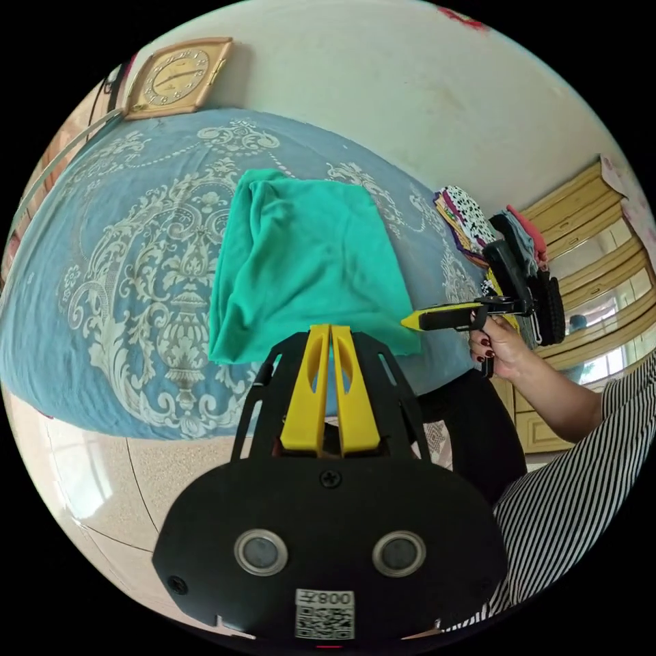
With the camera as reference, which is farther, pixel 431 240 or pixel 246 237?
pixel 431 240

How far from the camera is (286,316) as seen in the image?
1.017 ft

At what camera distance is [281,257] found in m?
0.34

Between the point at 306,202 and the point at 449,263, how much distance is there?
31.54 inches

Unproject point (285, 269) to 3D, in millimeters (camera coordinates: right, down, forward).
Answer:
(-82, -119, 335)

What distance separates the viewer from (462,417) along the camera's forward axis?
1.876 ft

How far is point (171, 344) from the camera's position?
0.25m

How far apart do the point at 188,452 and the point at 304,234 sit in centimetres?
117.6

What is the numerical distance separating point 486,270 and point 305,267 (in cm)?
161.1

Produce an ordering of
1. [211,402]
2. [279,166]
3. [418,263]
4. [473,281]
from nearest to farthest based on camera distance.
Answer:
[211,402]
[279,166]
[418,263]
[473,281]

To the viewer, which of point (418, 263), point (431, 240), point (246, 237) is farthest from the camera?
point (431, 240)

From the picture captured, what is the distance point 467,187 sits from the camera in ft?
3.88

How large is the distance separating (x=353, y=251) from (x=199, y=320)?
14.97 inches

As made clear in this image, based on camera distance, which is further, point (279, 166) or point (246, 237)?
point (279, 166)

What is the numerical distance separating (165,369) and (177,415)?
0.08 metres

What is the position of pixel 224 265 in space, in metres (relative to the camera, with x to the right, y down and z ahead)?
(-0.184, -0.119, 0.291)

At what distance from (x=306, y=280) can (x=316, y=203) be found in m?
0.27

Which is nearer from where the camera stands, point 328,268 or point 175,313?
point 175,313

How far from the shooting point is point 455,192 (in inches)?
38.39

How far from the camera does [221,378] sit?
0.28 m

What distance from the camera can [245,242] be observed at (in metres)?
0.32

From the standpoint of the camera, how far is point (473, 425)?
51.6cm

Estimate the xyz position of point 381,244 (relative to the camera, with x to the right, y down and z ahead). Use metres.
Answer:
(0.143, -0.254, 0.496)
